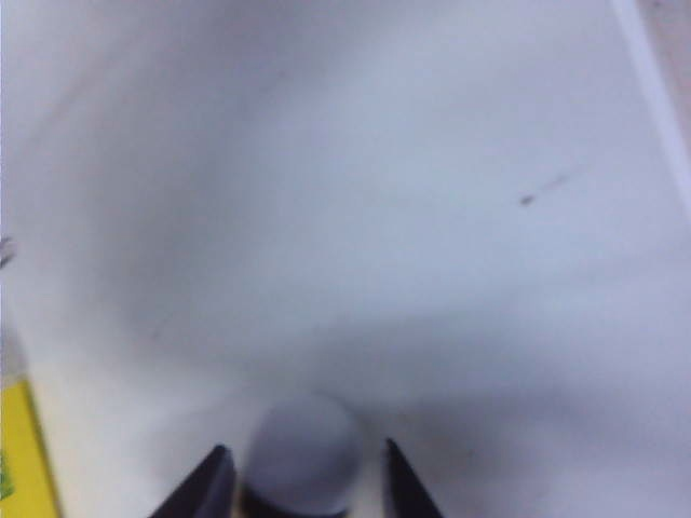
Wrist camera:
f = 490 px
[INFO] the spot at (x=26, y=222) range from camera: 18.1cm
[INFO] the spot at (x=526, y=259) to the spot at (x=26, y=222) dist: 17.7cm
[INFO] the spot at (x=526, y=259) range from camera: 9.1cm
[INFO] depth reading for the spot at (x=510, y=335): 9.5cm
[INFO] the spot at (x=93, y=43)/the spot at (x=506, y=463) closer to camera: the spot at (x=506, y=463)
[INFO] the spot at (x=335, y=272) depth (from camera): 11.4cm
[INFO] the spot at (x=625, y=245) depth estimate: 8.3cm
